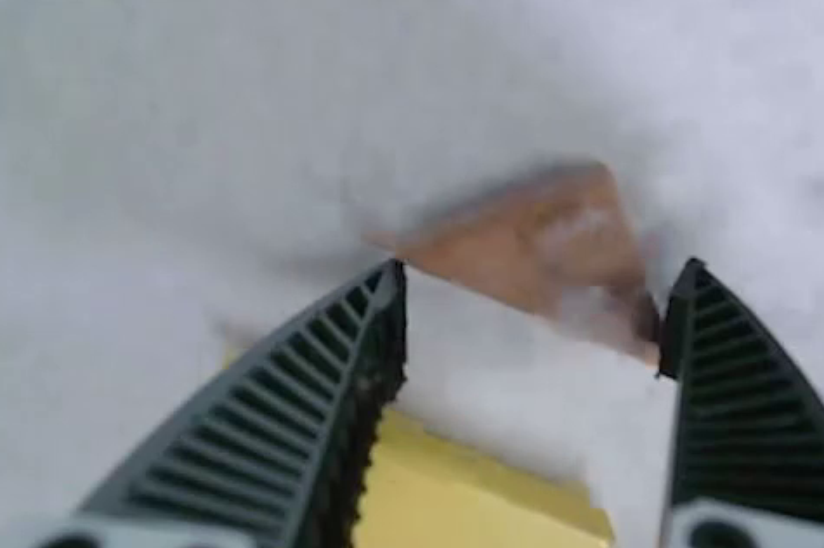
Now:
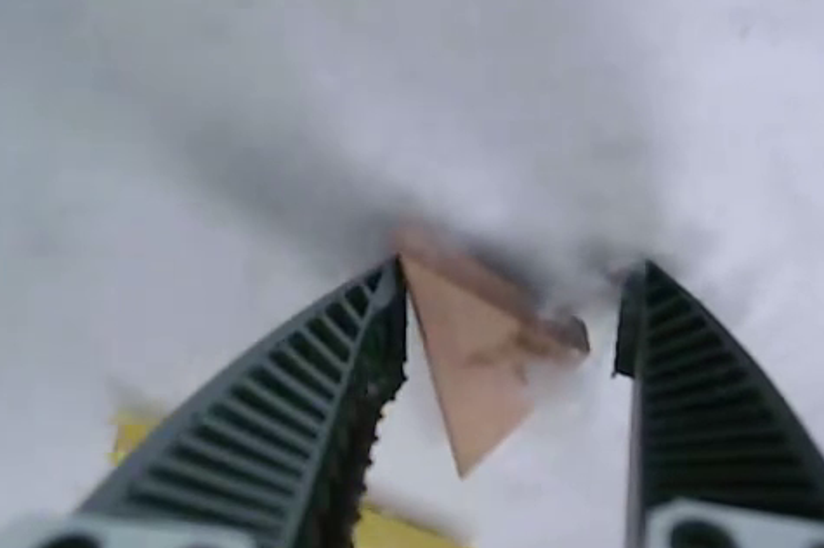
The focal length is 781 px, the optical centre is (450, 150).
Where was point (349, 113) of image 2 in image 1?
out of view
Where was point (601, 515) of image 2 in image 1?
hidden
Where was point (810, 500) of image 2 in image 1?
on the gripper
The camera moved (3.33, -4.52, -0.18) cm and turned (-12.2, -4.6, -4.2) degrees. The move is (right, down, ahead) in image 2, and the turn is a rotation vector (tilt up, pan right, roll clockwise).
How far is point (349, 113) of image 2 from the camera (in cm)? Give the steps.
In image 1: out of view, so can't triangulate
Depth by eye ≈ 9.9 cm
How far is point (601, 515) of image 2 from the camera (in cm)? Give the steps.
In image 1: hidden, so can't triangulate
Depth by eye ≈ 13.4 cm
